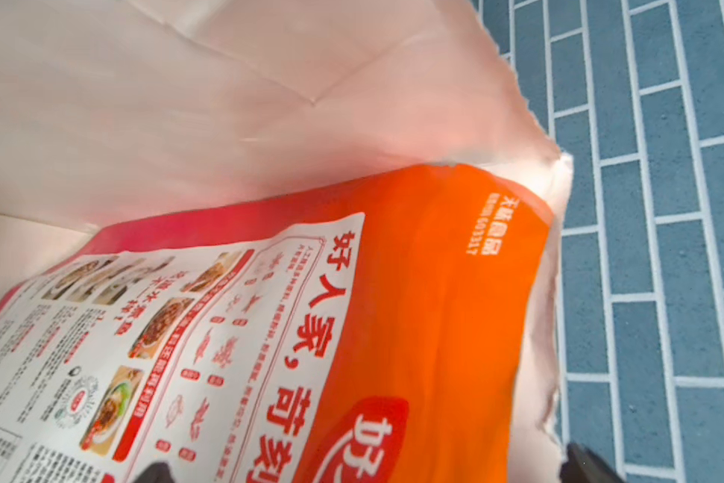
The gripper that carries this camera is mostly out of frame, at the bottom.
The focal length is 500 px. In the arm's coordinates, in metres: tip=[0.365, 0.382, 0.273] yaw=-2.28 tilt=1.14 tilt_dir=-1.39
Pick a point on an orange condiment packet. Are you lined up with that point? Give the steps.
Orange condiment packet: pixel (334, 346)
Where the gripper would land if lowered straight down: (362, 477)
Gap right in the image ≈ 0.004 m
Gap up in the image ≈ 0.023 m
Image right, in the arm's axes = (cos(yaw), sin(yaw)) = (cos(-2.28), sin(-2.28)) = (-0.651, -0.759)
Image up, in the arm's axes = (-sin(yaw), cos(yaw)) = (0.759, -0.651)
Move = gap right · image right + gap up · image up = 0.004 · (-0.651, -0.759) + 0.023 · (0.759, -0.651) = (0.015, -0.018) m
Target = tip + move = (0.365, 0.382) + (0.015, -0.018) = (0.380, 0.364) m
Length of the move = √(0.015² + (-0.018)²) = 0.023 m
Lined up (within 0.02 m)? 0.023 ≥ 0.02, so no
